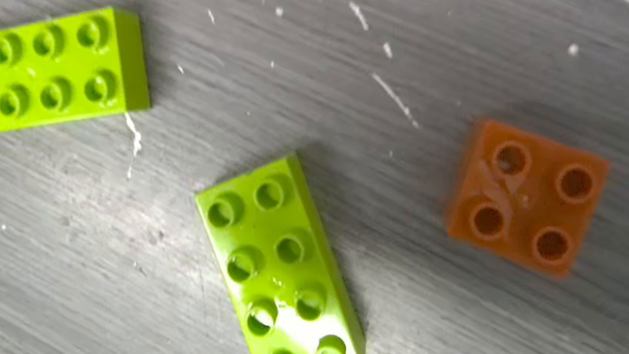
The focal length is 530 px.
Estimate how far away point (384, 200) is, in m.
0.166
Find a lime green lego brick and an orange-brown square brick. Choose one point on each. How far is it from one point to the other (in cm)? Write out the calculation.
Lime green lego brick: pixel (276, 260), depth ~ 15.4 cm
Orange-brown square brick: pixel (526, 194), depth ~ 13.7 cm
Offset in the image plane ~ 6.8 cm
Depth offset = 15.4 - 13.7 = 1.7 cm
Total distance = sqrt(offset in the image plane**2 + depth offset**2) = sqrt(6.8**2 + 1.7**2) = 7.0 cm
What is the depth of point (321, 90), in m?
0.169
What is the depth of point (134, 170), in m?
0.188
